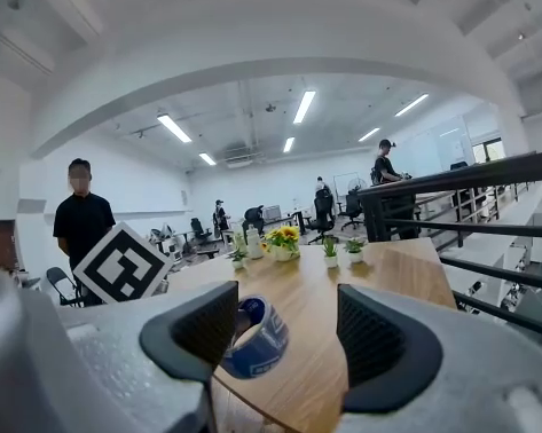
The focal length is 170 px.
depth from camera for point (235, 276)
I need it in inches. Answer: Looks like 29.8 in.
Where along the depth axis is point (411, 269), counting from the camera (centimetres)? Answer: Point (411, 269) sits about 42.0 cm away.
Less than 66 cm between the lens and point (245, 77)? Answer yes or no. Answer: no
